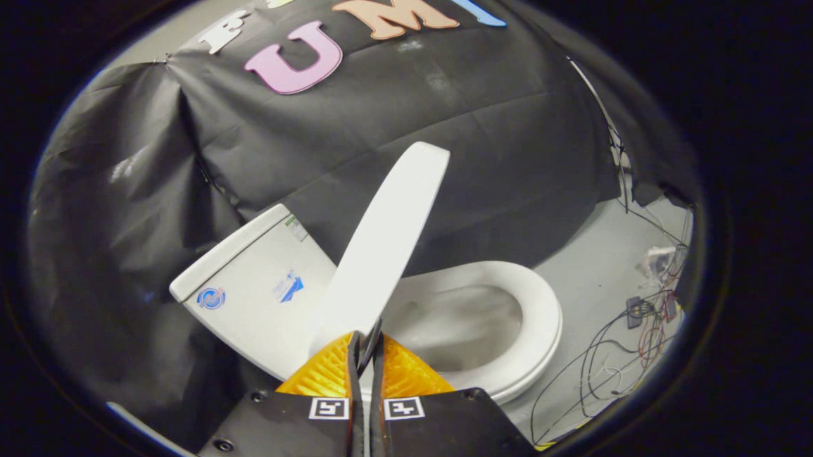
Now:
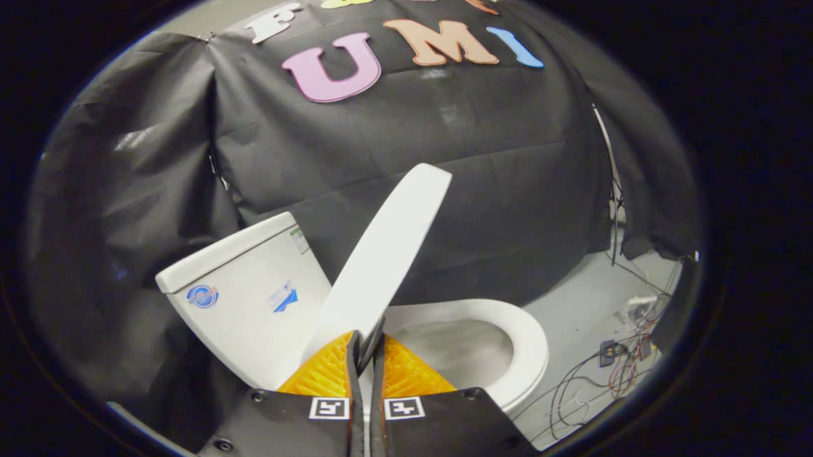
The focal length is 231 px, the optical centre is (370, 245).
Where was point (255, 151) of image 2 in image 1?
[241, 152]
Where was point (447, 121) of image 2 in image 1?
[421, 87]
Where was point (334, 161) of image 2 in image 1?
[318, 146]
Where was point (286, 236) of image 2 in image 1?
[281, 228]
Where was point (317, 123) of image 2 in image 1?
[293, 114]
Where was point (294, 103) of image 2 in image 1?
[266, 99]
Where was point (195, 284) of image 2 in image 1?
[202, 289]
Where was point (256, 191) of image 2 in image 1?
[251, 189]
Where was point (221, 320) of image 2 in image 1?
[232, 317]
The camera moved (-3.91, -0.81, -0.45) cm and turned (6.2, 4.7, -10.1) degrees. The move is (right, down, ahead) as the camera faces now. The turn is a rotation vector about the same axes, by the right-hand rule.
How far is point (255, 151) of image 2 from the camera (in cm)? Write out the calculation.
Same point in image 1: (241, 152)
Lens distortion: too large to triangulate
Depth by eye ~ 59.5 cm
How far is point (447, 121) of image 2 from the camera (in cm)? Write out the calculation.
Same point in image 1: (421, 87)
Lens distortion: too large to triangulate
Depth by eye ~ 52.1 cm
